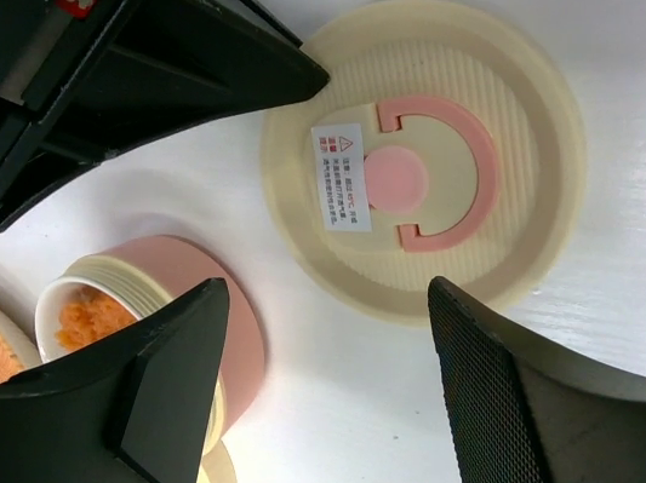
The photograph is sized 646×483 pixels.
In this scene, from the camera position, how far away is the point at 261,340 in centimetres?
24.4

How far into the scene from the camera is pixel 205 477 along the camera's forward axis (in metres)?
0.290

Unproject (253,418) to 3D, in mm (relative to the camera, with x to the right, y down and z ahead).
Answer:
(-40, 102, 276)

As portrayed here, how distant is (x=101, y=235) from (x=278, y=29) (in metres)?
0.192

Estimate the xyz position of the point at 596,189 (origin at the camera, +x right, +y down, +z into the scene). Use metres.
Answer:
(0.089, -0.017, 0.153)

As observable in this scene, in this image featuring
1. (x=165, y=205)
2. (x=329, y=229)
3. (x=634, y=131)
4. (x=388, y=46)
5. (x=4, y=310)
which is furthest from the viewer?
(x=4, y=310)

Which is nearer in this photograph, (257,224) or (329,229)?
(329,229)

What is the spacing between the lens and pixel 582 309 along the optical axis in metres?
0.168

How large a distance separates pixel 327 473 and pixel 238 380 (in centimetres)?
8.2

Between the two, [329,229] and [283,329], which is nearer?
[329,229]

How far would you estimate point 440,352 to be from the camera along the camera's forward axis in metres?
0.134

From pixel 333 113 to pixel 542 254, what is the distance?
9.2cm

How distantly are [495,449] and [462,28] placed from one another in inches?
4.99

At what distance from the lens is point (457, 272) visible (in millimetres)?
181

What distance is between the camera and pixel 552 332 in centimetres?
17.6

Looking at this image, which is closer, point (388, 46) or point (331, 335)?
point (388, 46)

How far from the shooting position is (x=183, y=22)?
0.121 m

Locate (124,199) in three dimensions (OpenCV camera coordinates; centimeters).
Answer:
(-11.3, -2.4, 26.7)

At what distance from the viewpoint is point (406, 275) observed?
7.50 inches

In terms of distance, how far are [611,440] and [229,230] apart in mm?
201

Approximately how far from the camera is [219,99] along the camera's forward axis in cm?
15.3

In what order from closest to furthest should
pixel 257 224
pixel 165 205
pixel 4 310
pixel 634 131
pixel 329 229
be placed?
pixel 634 131 → pixel 329 229 → pixel 257 224 → pixel 165 205 → pixel 4 310

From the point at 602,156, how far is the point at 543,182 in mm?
19
